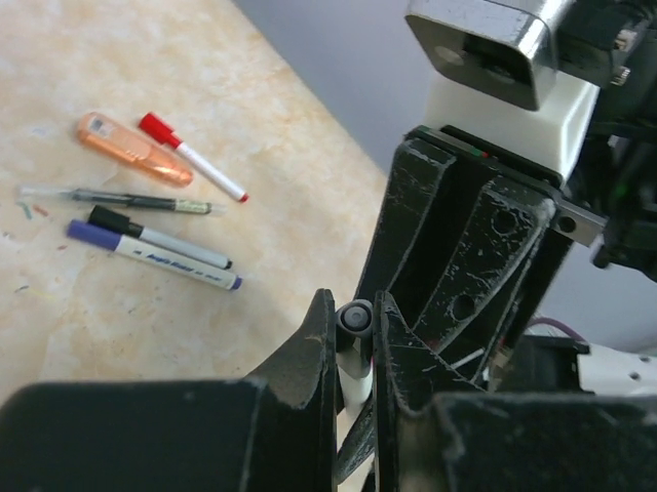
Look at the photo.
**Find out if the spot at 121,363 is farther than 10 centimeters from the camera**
Yes

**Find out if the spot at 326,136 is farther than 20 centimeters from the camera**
Yes

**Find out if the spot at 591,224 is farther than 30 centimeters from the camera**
No

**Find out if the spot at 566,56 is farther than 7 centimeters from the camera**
Yes

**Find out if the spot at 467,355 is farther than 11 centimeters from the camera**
Yes

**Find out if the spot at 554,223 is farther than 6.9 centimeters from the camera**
Yes

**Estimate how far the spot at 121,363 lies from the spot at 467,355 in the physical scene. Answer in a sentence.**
Measured point to point, the spot at 467,355 and the spot at 121,363 are 21.6 centimeters apart.

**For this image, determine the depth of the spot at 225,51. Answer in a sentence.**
The spot at 225,51 lies at roughly 48.4 centimeters from the camera.

